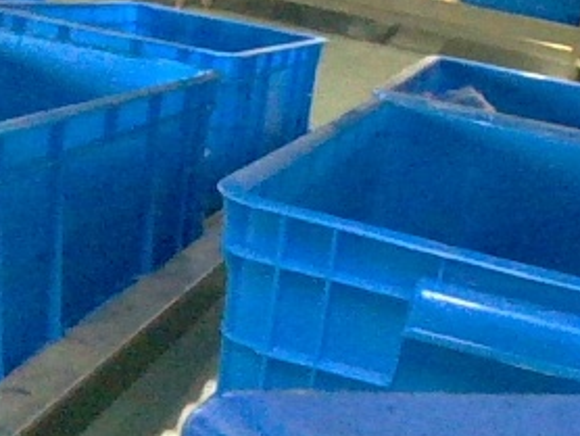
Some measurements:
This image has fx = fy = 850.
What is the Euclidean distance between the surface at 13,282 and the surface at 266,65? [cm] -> Straight line: 57 cm.
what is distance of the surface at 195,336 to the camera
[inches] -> 26 in or so.
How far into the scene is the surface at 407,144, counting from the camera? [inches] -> 31 in from the camera.
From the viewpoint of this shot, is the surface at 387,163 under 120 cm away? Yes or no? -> Yes
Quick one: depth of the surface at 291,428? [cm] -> About 8 cm.
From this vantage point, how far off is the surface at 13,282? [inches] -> About 20 in from the camera.
